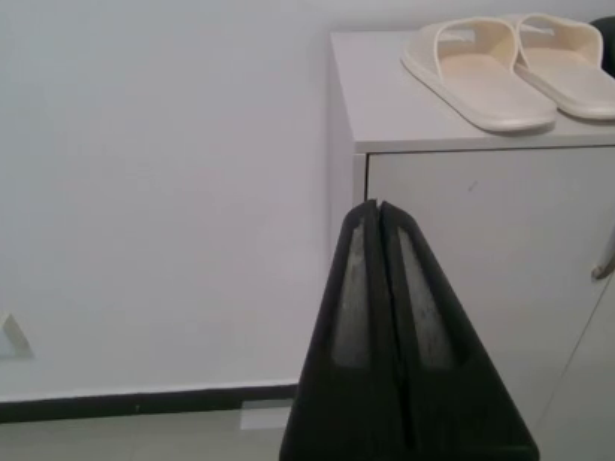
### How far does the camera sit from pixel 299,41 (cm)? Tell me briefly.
From the lens, pixel 299,41 is about 54.2 centimetres away.

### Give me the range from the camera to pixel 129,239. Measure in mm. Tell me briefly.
Seen from the camera, pixel 129,239 lies at a depth of 686 millimetres.

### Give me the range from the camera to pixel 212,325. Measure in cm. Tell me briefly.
Pixel 212,325 lies at roughly 79.9 centimetres from the camera.

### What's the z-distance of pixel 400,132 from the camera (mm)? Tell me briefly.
From the lens, pixel 400,132 is about 330 millimetres away.

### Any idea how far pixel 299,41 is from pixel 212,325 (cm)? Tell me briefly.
Between pixel 299,41 and pixel 212,325, the distance is 46.9 centimetres.

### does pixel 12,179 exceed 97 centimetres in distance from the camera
No.

